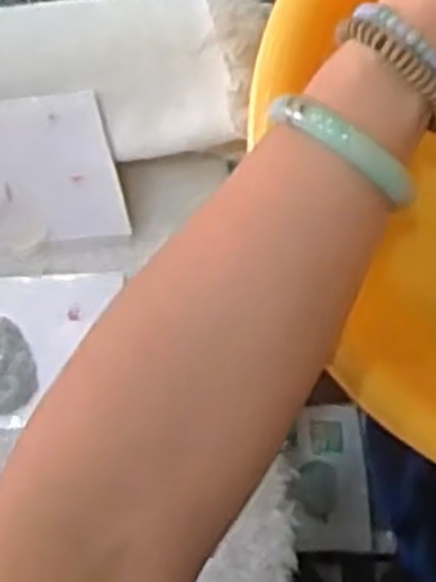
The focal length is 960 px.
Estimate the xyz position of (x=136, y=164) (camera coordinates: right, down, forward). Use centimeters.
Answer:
(-3.9, -6.2, 46.4)

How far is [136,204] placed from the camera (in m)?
0.475

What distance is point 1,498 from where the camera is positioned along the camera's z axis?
0.323 m

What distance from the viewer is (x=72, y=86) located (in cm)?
44.8

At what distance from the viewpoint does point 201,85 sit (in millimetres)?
439

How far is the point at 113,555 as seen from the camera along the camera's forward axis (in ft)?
1.053

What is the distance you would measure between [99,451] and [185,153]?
18.1cm

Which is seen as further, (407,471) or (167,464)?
(407,471)

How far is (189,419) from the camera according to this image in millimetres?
332

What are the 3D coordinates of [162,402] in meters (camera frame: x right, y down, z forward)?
(-0.018, 0.037, 0.328)

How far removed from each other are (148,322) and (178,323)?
0.033 feet

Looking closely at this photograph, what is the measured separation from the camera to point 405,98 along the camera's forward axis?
0.346 m

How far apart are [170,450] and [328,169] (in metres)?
0.113

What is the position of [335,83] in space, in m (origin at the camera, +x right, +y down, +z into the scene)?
(0.043, -0.077, 0.351)

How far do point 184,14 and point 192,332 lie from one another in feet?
0.572

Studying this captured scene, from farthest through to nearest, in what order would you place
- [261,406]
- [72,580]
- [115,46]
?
[115,46] > [261,406] > [72,580]

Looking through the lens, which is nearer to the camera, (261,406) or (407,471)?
(261,406)

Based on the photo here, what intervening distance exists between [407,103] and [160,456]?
0.503ft

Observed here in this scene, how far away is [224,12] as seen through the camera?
432 mm

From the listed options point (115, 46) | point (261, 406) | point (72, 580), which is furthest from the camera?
point (115, 46)

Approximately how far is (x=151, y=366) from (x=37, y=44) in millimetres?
193

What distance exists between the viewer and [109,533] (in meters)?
0.321
